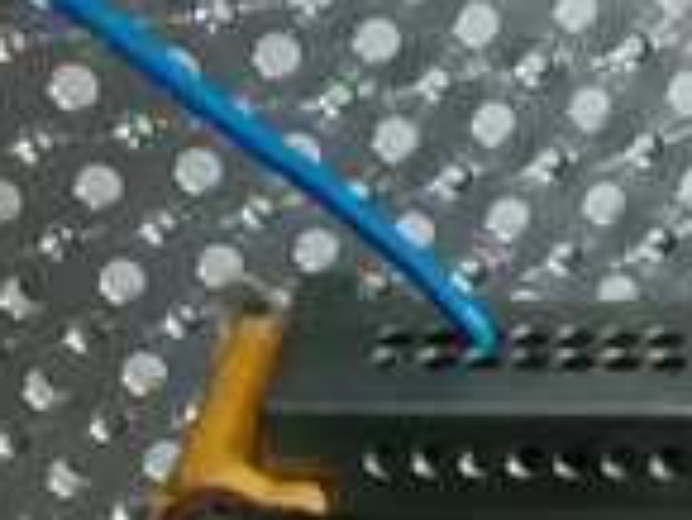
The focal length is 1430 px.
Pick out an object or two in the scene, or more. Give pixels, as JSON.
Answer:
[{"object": "blue cable", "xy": [116, 35]}]

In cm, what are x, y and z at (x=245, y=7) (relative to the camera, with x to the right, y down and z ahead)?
(-1.9, -5.0, 29.0)

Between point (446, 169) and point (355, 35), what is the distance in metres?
0.034

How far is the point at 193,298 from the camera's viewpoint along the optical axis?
0.992 ft

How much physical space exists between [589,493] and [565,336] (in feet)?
0.047

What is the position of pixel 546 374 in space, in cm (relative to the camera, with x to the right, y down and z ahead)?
(1.7, 1.0, 11.8)

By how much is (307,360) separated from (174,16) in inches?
6.95

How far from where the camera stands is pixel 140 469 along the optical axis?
31.5 cm

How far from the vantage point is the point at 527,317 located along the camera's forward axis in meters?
0.126

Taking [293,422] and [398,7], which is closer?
[293,422]

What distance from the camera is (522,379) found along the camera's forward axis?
0.387ft

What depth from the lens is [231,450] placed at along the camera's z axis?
0.403 feet

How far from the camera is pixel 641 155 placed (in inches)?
12.29

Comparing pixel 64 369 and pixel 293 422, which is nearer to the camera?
pixel 293 422

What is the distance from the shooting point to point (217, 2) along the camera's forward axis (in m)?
0.290

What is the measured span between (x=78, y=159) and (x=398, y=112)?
0.064 metres

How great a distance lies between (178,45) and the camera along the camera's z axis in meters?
0.291
